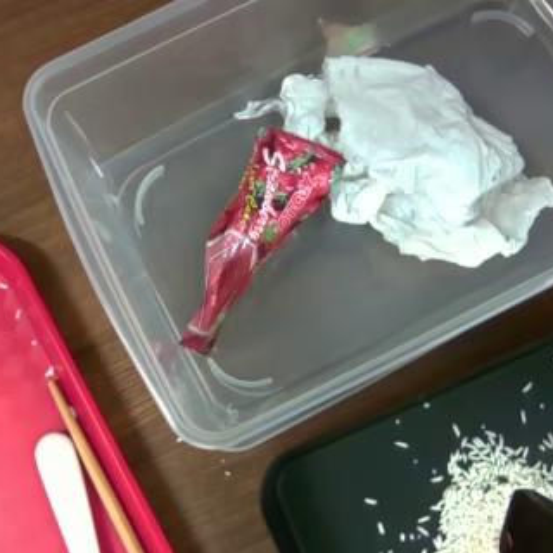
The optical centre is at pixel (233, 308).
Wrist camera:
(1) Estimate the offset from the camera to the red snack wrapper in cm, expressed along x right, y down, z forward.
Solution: (3.5, -8.1, 31.6)
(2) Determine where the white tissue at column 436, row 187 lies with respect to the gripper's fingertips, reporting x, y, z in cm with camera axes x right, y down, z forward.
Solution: (10.0, -9.5, 17.9)
